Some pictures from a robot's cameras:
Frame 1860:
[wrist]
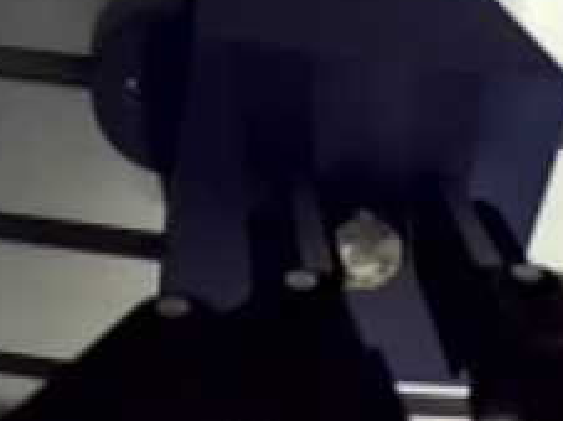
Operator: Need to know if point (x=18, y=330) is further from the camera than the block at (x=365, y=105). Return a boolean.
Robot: True
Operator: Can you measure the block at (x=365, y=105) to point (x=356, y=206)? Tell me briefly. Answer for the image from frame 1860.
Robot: About 2.1 centimetres.
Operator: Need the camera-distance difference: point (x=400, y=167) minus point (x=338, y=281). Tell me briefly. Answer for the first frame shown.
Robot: Close to 4.1 centimetres.
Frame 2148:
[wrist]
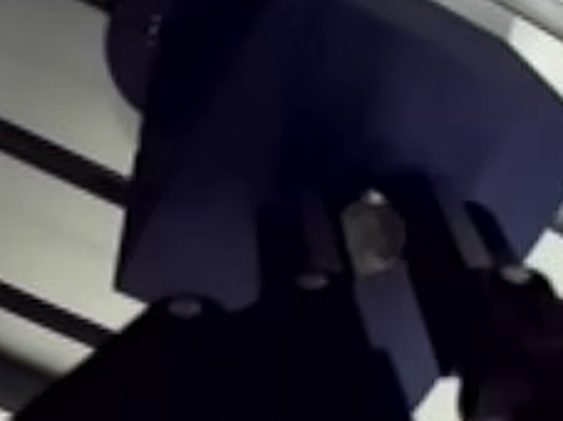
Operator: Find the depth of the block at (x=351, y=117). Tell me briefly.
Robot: That's 18.3 centimetres.
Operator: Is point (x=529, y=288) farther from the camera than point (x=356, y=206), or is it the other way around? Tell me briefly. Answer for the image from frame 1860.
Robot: Point (x=356, y=206) lies farther out.
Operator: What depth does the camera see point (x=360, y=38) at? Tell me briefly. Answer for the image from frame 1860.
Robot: Point (x=360, y=38) sits about 18.4 centimetres away.
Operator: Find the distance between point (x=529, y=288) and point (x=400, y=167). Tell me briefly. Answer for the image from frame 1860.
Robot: Close to 5.3 centimetres.
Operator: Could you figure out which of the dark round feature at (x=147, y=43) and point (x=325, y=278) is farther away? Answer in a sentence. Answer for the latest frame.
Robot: The dark round feature at (x=147, y=43) is the more distant one.
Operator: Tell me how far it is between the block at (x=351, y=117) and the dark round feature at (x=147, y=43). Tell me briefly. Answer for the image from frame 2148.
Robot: ~7.1 centimetres
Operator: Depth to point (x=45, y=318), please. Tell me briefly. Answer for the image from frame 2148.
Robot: About 28.9 centimetres.
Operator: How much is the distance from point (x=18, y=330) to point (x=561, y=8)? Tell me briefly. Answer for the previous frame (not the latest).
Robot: Straight line: 18.3 centimetres.
